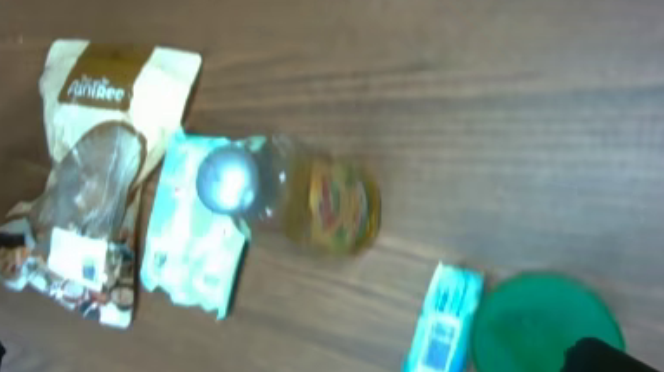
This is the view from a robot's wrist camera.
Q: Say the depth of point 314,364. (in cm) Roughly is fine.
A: Roughly 39 cm from the viewpoint.
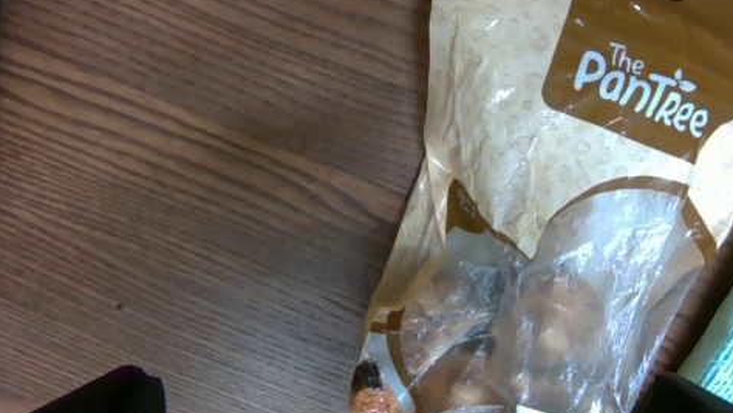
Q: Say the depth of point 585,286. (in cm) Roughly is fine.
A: Roughly 18 cm from the viewpoint.
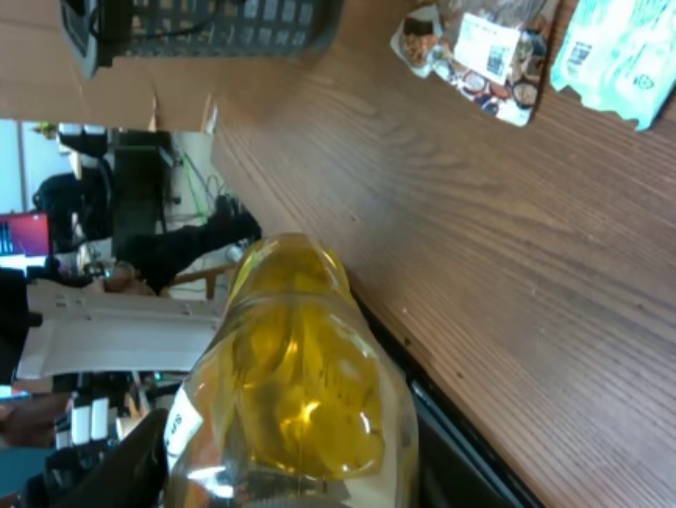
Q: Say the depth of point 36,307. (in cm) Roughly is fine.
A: Roughly 36 cm from the viewpoint.
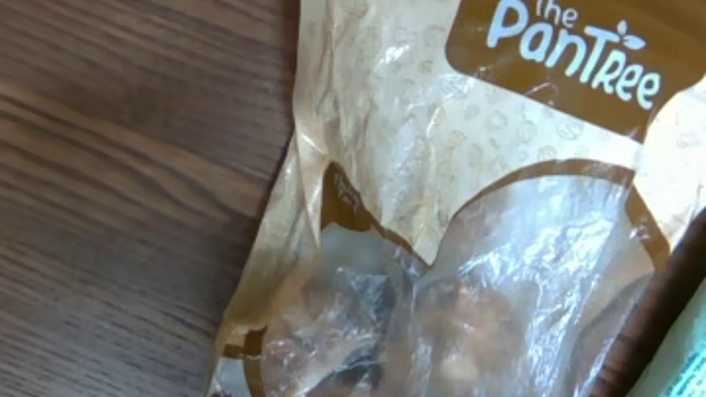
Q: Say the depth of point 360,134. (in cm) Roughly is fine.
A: Roughly 17 cm from the viewpoint.
